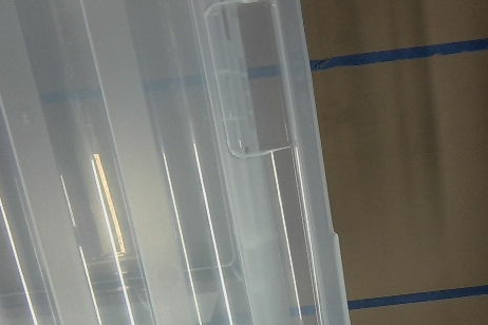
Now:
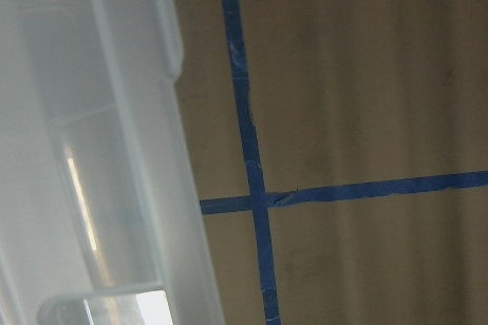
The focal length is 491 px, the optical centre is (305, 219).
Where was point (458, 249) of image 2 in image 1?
[444, 101]
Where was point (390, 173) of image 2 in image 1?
[394, 44]
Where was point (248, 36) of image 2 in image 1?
out of view
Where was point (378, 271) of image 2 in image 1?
[388, 119]
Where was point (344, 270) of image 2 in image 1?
[364, 118]
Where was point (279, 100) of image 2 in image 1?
out of view
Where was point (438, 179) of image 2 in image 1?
[428, 48]
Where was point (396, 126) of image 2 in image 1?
[398, 9]
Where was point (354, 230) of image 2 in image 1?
[370, 87]
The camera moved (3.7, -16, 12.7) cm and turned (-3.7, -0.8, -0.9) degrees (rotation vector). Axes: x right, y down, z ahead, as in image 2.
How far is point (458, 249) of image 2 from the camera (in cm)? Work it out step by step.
Match in image 1: (444, 101)
Lens distortion: small
Without the rotation = (444, 101) rotated by (3.7, 0.8, 0.9) degrees = (456, 69)
Disparity in y = 69 - 249 = -180 px
Pixels from centre = 69 - 219 = -150 px
Depth = (focal length · move down - pixels from centre · move ahead) / disparity = (491 · (-16) - (-150) · 12.7) / (-180) = (-7856 - (-1905)) / (-180) = -5951 / (-180) = 33.1 cm
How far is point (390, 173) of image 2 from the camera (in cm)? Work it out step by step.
Match in image 1: (394, 44)
Lens distortion: small
Without the rotation = (394, 44) rotated by (3.7, 0.8, 0.9) degrees = (407, 8)
Disparity in y = 8 - 173 = -165 px
Pixels from centre = 8 - 219 = -211 px
Depth = (focal length · move down - pixels from centre · move ahead) / disparity = (491 · (-16) - (-211) · 12.7) / (-165) = (-7856 - (-2679.7)) / (-165) = -5176.3 / (-165) = 31.4 cm
